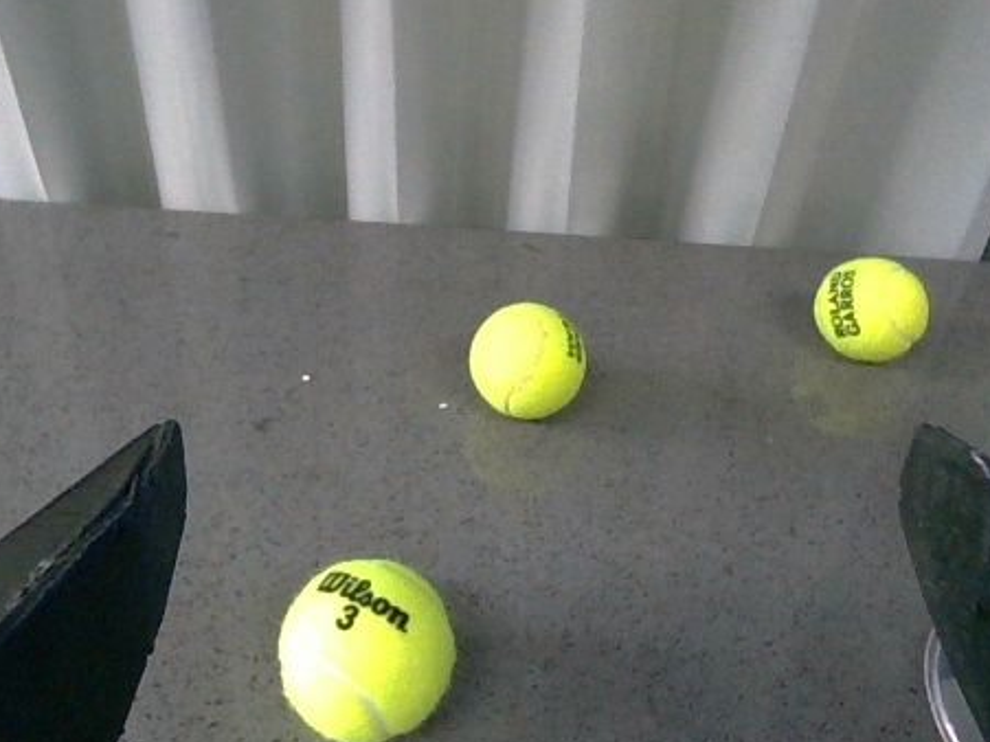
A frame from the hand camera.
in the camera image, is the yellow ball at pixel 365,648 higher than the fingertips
no

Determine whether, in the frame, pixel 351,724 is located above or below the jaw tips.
below

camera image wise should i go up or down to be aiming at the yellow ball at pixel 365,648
down

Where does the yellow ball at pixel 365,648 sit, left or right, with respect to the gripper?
left

